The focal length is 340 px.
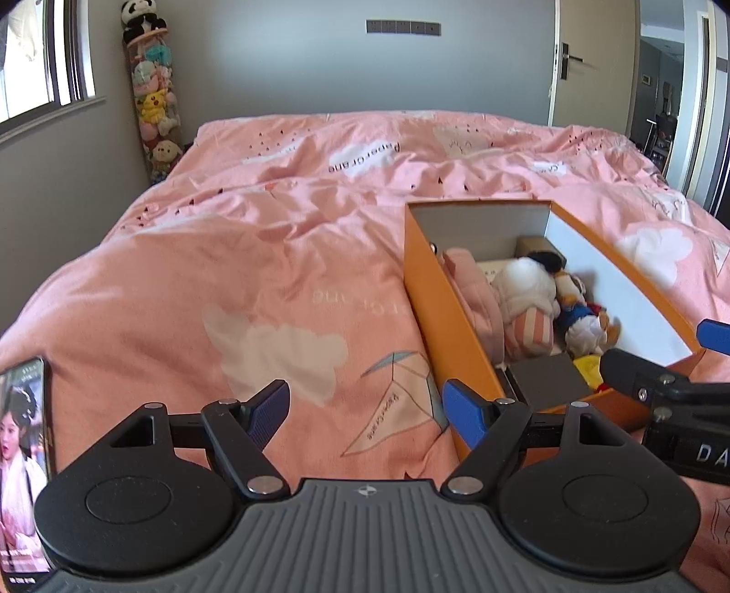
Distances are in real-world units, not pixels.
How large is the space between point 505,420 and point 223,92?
218.1cm

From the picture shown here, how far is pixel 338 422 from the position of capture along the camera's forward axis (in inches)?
11.04

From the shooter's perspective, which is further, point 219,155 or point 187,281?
point 219,155

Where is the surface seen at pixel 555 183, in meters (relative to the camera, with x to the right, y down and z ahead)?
(0.454, -0.295, 0.687)

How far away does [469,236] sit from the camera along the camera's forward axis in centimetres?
42.3

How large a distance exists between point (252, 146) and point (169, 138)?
1.168 meters

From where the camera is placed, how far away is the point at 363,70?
63.58 inches

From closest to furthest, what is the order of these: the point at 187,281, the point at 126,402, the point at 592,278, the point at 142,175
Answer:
the point at 126,402 → the point at 187,281 → the point at 592,278 → the point at 142,175

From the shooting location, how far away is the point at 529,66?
1525mm

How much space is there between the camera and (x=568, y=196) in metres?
0.496

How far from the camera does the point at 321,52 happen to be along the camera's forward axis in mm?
1523

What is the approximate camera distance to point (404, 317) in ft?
1.224

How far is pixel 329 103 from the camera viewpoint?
172.9 cm

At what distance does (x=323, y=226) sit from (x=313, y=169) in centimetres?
32.5

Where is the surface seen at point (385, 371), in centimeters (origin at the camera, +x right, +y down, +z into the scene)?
(1.8, 6.0, 31.3)

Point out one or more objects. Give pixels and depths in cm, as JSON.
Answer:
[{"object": "pink duvet", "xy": [255, 283], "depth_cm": 38.5}]

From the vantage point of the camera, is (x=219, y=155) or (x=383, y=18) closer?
(x=219, y=155)

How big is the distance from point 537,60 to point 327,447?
2.312 m
